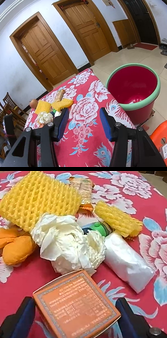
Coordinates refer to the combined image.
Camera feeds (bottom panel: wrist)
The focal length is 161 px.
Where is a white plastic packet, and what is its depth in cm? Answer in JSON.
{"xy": [129, 260], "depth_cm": 15.8}
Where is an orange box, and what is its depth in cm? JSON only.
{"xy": [76, 313], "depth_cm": 10.0}
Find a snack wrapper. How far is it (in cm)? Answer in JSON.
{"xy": [81, 187], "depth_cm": 25.7}
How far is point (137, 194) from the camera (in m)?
0.31
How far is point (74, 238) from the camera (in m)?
0.13
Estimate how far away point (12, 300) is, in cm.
14.8
